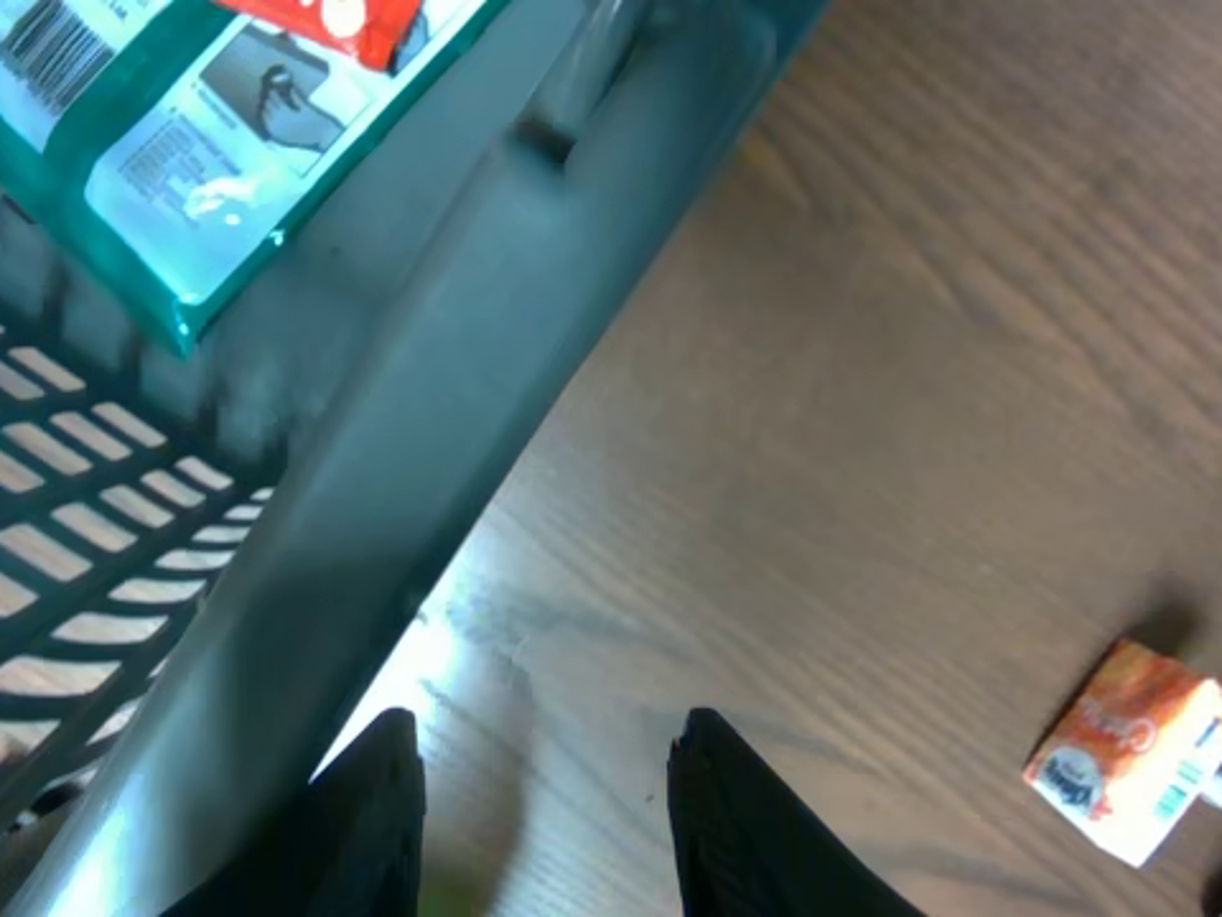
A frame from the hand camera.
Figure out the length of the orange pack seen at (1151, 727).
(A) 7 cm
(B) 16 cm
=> (A)
